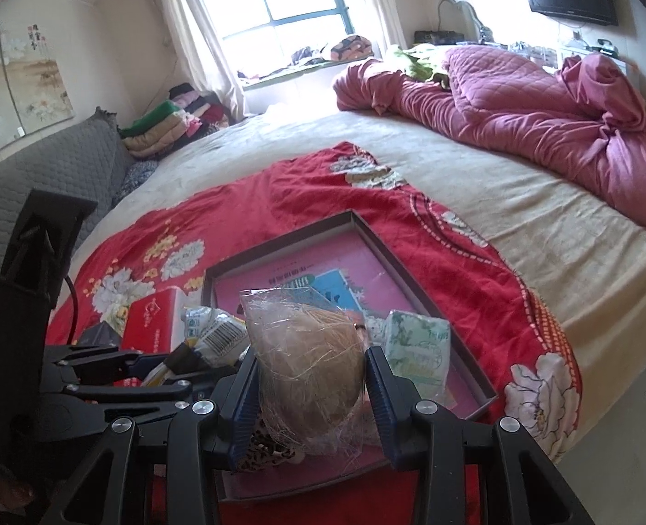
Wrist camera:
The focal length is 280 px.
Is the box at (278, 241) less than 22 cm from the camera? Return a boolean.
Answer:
false
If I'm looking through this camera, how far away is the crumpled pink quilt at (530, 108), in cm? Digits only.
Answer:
46.7
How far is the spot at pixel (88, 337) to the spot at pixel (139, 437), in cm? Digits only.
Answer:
37.4
